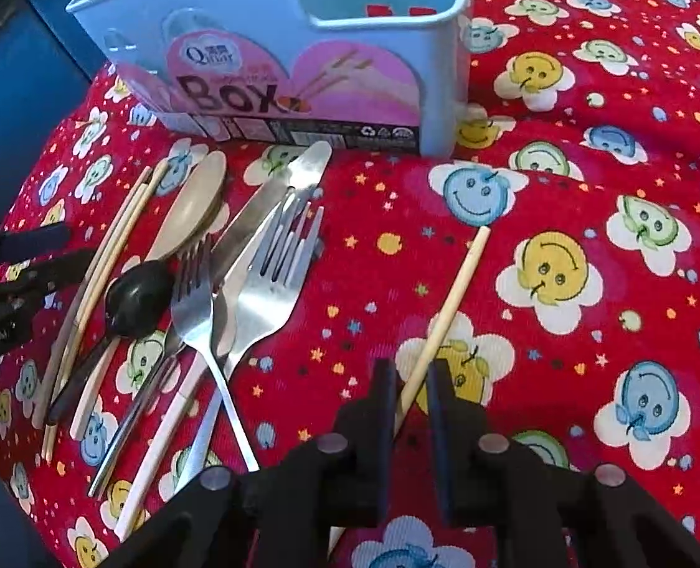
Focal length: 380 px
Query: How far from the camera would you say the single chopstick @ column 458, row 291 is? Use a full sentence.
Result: Measured from the camera, the single chopstick @ column 458, row 291 is 13.0cm away.
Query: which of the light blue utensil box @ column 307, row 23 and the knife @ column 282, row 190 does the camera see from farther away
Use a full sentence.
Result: In terms of distance to the camera, between the light blue utensil box @ column 307, row 23 and the knife @ column 282, row 190 the larger belongs to the knife.
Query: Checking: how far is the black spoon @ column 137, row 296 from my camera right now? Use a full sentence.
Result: Seen from the camera, the black spoon @ column 137, row 296 lies at a depth of 15.4cm.
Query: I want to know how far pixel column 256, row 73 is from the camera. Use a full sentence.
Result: By my estimate, pixel column 256, row 73 is 13.1cm from the camera.
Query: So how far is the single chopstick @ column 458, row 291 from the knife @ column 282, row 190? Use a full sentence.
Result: As the crow flies, the single chopstick @ column 458, row 291 to the knife @ column 282, row 190 is 8.4cm.
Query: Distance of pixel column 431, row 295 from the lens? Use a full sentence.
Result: From where the picture was taken, pixel column 431, row 295 is about 13.2cm away.
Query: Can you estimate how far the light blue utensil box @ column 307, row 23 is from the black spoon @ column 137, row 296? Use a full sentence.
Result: distance from the black spoon @ column 137, row 296 to the light blue utensil box @ column 307, row 23 is roughly 13.0cm
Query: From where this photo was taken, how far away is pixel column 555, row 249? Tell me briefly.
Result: The camera depth at pixel column 555, row 249 is 12.5cm.
